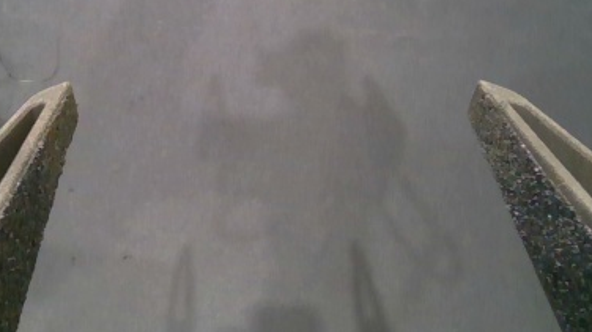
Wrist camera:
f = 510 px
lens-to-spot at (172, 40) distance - 35.2 cm
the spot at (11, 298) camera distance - 8.3 cm
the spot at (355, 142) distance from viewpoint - 34.5 cm
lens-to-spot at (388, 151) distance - 34.5 cm
